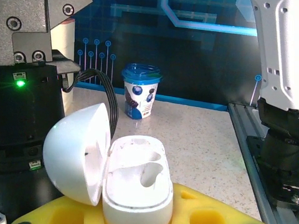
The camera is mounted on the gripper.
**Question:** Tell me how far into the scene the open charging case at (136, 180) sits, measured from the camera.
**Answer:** ~69 mm.

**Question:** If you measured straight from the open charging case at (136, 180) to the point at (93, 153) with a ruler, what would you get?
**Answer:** ~14 mm.

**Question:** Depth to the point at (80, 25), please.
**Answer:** ~722 mm.

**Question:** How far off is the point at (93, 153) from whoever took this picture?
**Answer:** ~68 mm.

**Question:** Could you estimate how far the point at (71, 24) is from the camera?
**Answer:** ~518 mm.

